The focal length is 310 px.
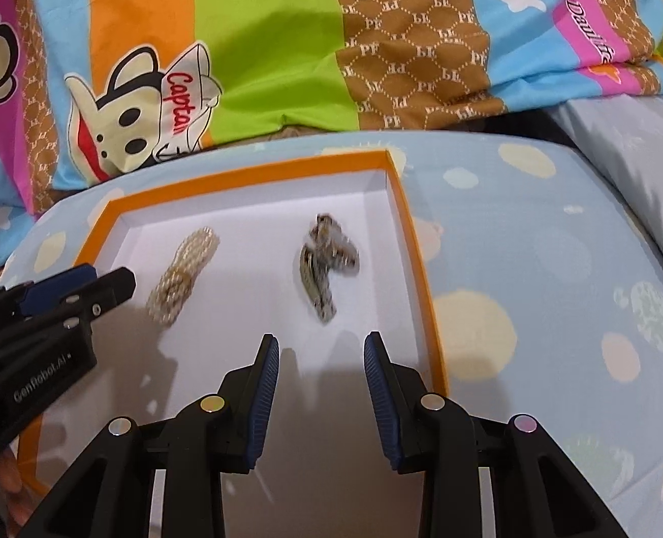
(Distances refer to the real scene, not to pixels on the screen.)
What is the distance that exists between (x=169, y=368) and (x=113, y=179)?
10.10 inches

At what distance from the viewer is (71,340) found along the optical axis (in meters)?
0.074

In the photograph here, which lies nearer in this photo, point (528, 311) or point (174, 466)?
point (174, 466)

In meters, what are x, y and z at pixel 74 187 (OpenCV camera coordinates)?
(-0.333, -0.106, 0.296)

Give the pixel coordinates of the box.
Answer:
[383, 280]

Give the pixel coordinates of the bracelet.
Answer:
(327, 266)

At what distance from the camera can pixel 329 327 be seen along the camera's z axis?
0.145 metres

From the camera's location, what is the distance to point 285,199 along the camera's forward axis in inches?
7.84

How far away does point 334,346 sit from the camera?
13.9cm

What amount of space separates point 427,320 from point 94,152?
38.0 centimetres

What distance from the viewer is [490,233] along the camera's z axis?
6.55 inches

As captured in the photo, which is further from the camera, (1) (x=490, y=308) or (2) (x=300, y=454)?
(1) (x=490, y=308)

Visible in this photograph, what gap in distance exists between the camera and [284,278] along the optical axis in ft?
0.544

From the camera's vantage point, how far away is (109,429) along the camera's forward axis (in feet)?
0.192

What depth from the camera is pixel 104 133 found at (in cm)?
25.6

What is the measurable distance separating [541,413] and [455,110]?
248 mm

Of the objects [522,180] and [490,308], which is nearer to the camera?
[490,308]

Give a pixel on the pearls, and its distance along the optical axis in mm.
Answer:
(182,276), 167 mm

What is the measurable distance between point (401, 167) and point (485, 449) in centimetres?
19.1

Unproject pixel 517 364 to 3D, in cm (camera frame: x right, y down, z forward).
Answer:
(8.5, 4.3, 12.0)
